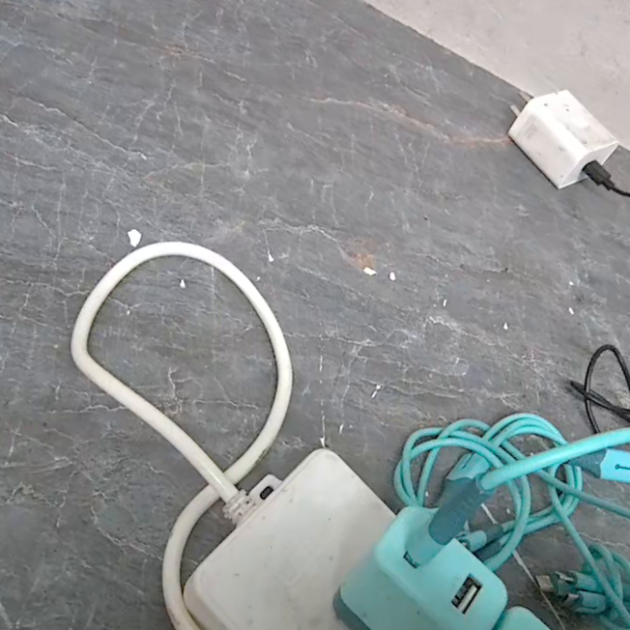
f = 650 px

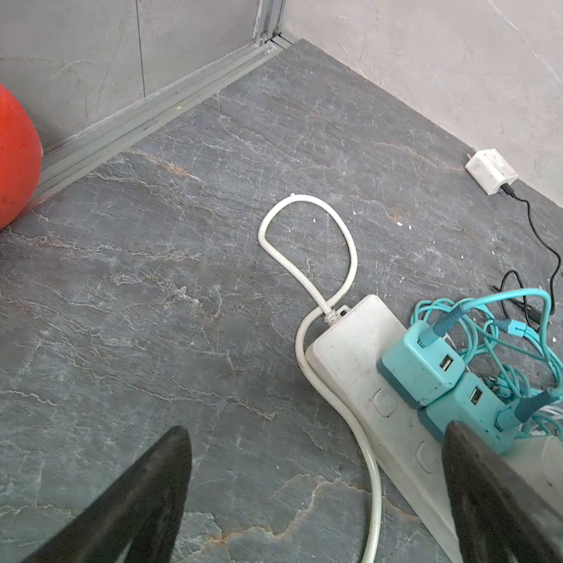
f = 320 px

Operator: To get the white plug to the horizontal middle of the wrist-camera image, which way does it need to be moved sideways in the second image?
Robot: Left.
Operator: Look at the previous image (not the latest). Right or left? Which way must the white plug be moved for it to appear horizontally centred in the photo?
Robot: Left.
